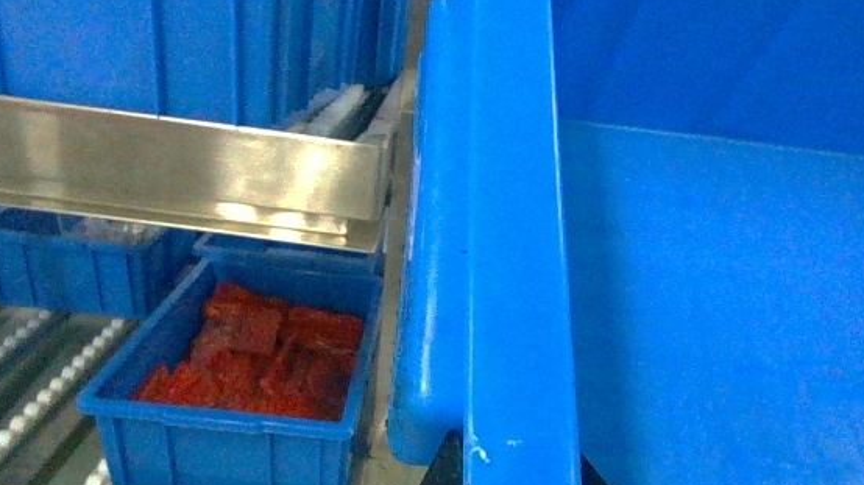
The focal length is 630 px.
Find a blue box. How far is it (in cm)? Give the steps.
Pixel: (166, 451)
Opposite edges: (101, 372), (366, 397)
Size in the image = √((366 − 101)² + (397 − 372)²) = 266 px
Actual size ≈ 36.1 cm
Distance = focal length × actual size / size in the image = 630 × 36.1 / 266 = 85.5 cm
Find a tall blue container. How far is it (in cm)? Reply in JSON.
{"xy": [225, 21], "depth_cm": 47.3}
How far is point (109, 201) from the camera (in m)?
0.57
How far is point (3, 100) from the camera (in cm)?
50.0
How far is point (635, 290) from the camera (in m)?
0.28
